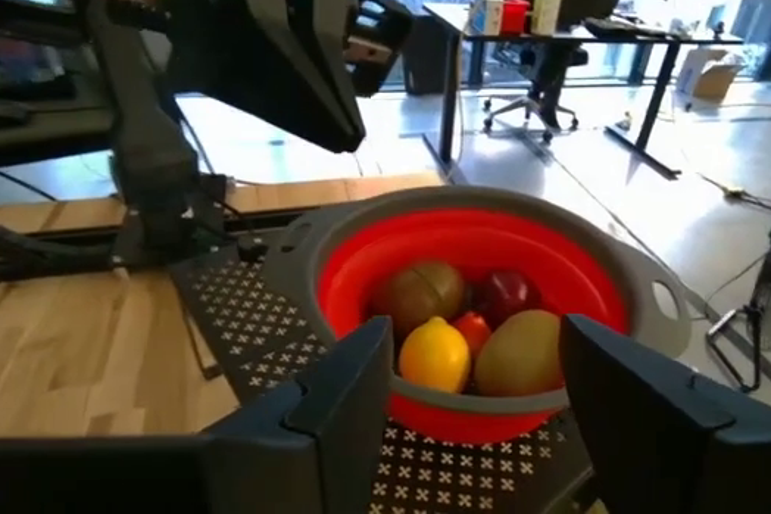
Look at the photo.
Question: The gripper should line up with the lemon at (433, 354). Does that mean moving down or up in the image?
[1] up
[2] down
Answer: 2

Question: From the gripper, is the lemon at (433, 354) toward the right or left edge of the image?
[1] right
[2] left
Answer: 2

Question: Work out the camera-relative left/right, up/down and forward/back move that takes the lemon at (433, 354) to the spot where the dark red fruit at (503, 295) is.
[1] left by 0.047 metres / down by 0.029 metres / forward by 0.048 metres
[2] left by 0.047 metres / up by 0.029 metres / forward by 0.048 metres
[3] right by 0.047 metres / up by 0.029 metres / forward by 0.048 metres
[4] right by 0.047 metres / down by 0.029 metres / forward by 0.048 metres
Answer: 3

